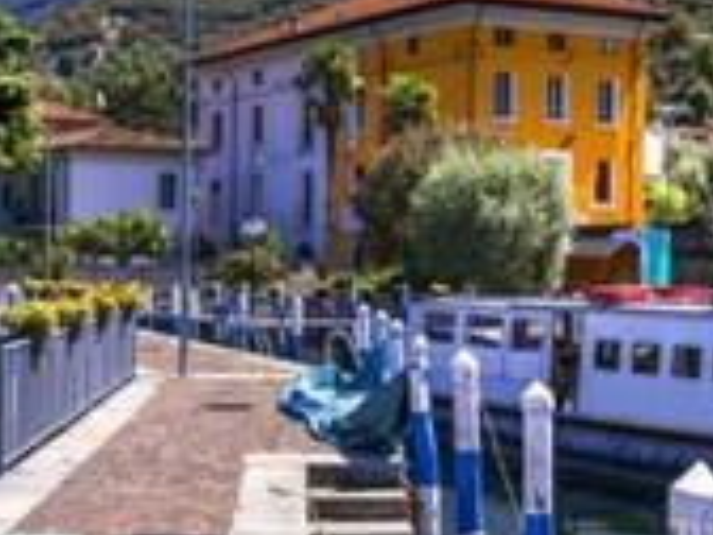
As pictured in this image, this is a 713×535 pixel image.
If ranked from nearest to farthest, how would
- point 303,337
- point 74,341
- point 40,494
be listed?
1. point 40,494
2. point 74,341
3. point 303,337

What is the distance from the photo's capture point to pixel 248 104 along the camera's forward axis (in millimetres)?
63750

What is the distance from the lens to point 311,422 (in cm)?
1473

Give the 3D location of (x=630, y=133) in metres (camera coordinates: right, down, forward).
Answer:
(8.98, -4.48, 57.28)

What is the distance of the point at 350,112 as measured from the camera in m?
56.3

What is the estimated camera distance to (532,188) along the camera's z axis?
45136 mm

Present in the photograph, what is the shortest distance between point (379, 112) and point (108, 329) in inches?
1311

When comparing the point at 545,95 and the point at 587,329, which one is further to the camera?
the point at 545,95

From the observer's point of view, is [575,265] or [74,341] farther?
[575,265]

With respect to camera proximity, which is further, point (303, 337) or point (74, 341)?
point (303, 337)

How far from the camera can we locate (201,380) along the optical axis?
26.8 metres

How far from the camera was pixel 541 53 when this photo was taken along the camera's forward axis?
55.3 metres

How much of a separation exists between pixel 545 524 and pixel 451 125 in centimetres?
4228

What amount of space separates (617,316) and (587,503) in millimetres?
3534

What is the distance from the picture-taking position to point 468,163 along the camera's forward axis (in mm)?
45395

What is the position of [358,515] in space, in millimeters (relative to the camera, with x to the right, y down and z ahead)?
(-5, 2016, 13155)

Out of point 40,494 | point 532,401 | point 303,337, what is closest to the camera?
point 532,401

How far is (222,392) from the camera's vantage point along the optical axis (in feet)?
79.6

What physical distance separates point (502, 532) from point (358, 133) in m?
31.0

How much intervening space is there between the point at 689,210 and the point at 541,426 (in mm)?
54743

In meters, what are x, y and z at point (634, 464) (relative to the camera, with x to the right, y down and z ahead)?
(4.84, 3.56, 30.00)

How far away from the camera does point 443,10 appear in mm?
54626

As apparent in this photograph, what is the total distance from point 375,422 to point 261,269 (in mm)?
39916
